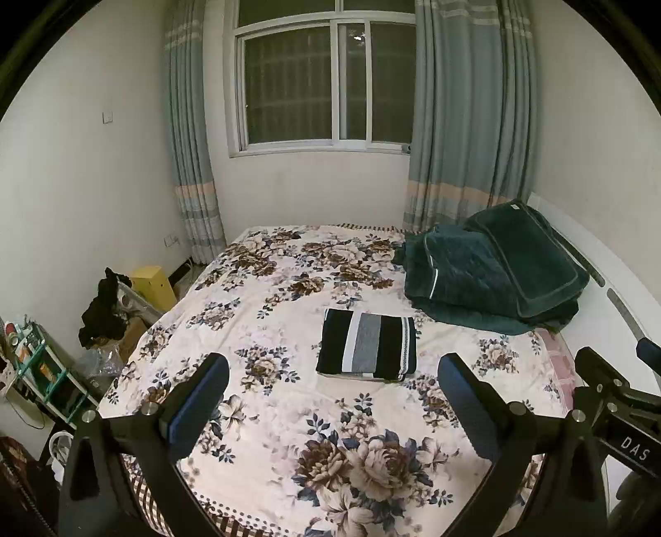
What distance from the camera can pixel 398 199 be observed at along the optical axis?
1.636m

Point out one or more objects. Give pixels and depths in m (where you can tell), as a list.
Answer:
- cream floral-print bedspread (289, 413): 0.636 m
- dark green quilted blanket (488, 273): 0.884 m
- window (322, 83)

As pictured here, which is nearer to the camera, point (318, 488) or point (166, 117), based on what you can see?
point (318, 488)

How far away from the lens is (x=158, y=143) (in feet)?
4.944

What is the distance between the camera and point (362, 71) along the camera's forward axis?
129.4 cm

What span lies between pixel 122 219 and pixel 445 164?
229.7 cm

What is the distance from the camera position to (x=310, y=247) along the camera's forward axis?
4.544 ft

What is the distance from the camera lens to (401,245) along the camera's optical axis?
4.423 feet

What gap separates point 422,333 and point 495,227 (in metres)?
0.651

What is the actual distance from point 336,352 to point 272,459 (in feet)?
1.187

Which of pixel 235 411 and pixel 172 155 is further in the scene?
pixel 172 155

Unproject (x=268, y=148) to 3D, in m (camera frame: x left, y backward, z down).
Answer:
(0.479, -1.708, -1.000)

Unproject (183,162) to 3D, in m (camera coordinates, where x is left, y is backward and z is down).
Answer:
(1.193, -1.639, -0.951)

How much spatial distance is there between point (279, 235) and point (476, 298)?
115.6 centimetres

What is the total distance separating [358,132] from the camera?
1.562 meters

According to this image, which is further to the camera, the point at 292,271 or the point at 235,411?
the point at 292,271

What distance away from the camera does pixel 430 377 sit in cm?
72.3

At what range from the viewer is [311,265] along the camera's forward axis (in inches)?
48.86
